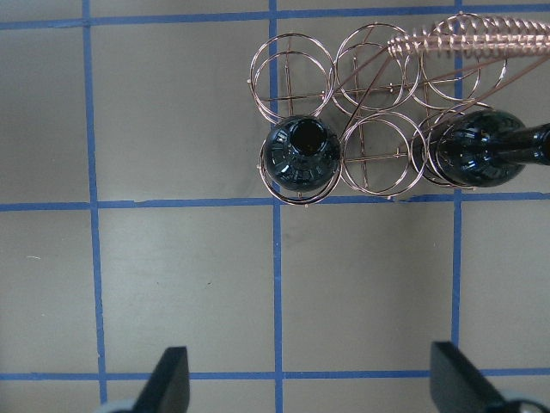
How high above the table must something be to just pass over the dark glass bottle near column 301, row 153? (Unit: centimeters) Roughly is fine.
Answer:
~25 centimeters
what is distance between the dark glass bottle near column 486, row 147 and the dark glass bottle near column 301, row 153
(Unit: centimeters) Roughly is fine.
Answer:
~18 centimeters
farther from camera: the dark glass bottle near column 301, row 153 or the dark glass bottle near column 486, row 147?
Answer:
The dark glass bottle near column 486, row 147
